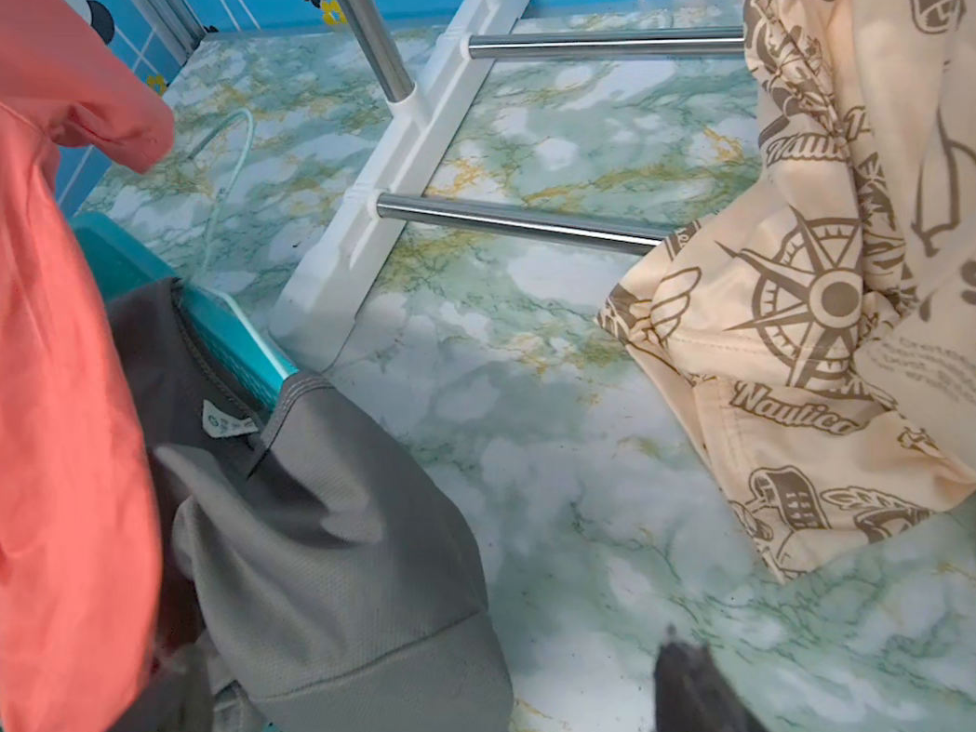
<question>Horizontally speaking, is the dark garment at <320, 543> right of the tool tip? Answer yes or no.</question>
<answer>No</answer>
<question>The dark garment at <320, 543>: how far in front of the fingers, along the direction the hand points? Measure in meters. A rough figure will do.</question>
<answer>0.10 meters</answer>
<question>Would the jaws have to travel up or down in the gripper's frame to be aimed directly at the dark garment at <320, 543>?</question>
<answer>Down</answer>
